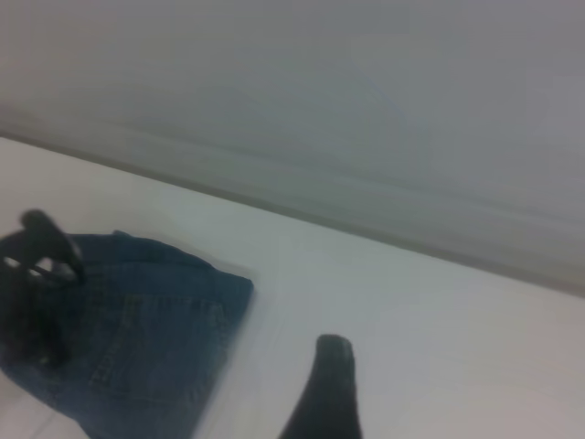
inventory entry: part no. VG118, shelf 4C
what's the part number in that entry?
it's VG118
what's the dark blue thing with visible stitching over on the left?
it looks like a folded piece of denim clothing.
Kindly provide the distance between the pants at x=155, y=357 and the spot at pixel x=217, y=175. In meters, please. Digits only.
0.323
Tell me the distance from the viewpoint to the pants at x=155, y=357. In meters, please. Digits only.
0.625
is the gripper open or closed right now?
it's open, with its two fingers spread apart.
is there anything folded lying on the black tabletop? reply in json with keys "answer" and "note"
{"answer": "yes", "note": "the tabletop is white, not black"}
